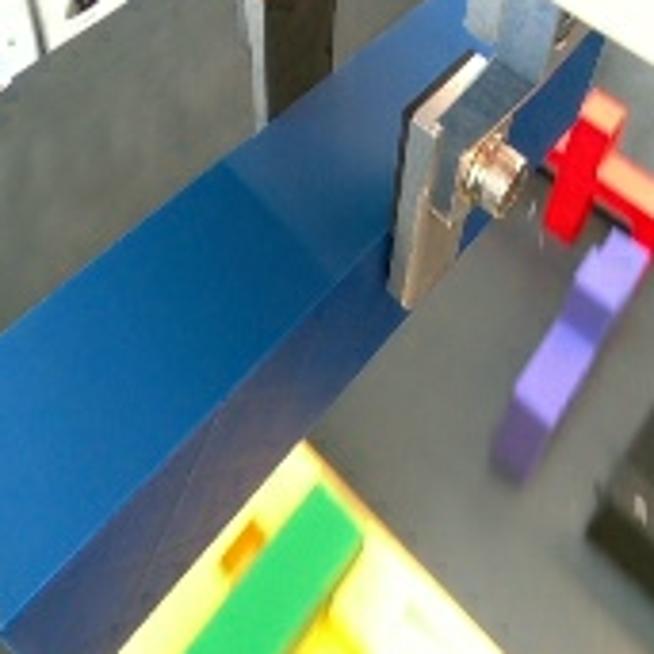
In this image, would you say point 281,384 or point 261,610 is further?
point 261,610

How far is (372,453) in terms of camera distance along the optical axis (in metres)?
0.45

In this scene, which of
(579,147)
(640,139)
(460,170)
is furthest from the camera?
(640,139)

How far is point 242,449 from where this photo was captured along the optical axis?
0.444 ft

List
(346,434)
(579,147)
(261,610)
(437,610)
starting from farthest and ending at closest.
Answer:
(579,147)
(346,434)
(437,610)
(261,610)

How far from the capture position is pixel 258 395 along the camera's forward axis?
0.421 ft

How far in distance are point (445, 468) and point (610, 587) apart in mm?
124

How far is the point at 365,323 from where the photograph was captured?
158 mm

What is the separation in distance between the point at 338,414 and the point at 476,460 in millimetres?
107

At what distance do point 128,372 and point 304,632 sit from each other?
9.88 inches

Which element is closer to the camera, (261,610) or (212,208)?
(212,208)

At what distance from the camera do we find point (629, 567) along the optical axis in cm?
40.7

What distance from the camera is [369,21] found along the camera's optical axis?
0.57 metres

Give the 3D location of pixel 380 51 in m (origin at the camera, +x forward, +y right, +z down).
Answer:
(0.177, 0.016, -0.061)

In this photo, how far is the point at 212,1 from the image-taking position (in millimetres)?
474

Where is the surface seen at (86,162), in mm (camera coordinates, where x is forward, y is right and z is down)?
(419, -171, -87)

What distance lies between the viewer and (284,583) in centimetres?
32.4

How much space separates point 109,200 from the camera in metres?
0.43

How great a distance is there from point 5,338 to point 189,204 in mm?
46

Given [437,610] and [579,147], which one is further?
[579,147]

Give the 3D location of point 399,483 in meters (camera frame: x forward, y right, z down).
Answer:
(0.443, 0.053, 0.087)

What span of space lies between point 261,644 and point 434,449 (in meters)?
0.19

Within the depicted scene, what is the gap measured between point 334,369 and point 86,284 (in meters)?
0.06
